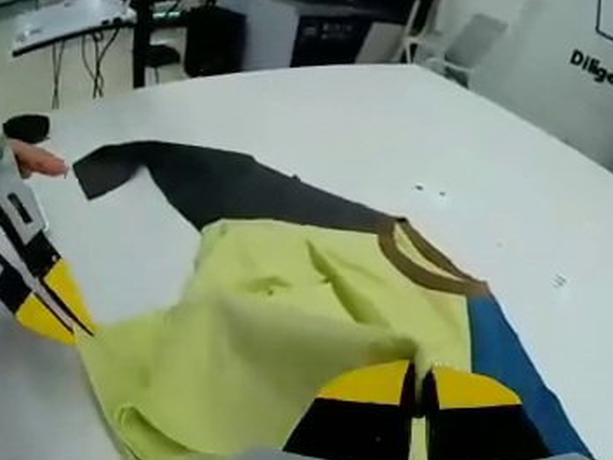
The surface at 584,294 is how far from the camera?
0.353 m
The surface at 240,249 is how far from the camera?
0.325 m
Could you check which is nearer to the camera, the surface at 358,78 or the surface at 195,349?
the surface at 195,349
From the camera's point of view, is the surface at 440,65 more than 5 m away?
nope
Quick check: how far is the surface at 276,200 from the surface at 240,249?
0.107 m
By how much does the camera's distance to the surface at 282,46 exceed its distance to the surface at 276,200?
1.688 m
